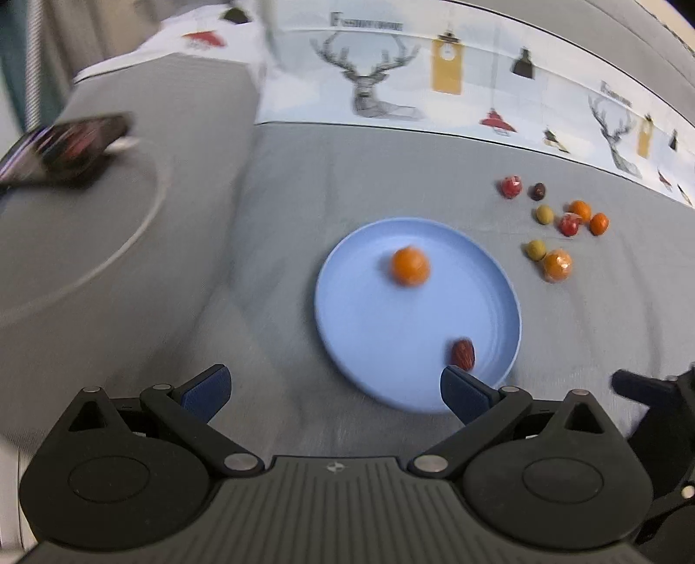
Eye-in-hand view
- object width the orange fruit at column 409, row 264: 4.1 centimeters
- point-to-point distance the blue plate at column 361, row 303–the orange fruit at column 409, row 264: 5.9 centimeters
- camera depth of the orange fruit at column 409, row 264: 30.2 centimeters
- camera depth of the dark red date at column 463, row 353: 27.0 centimeters
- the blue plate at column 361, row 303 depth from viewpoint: 30.1 centimeters
